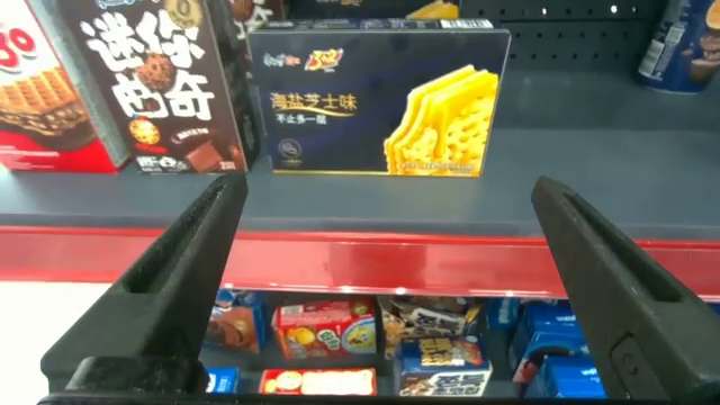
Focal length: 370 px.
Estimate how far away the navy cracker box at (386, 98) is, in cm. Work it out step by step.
Actual span ≈ 15.7 cm
Endpoints: (259, 98), (496, 98)
Span in the image = 496 - 259 = 237 px
Depth = focal length · actual span / span in the image = 370 · 15.7 / 237 = 24.5 cm
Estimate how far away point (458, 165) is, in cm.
27.0
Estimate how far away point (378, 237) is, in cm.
23.4
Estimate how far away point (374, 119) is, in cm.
25.3
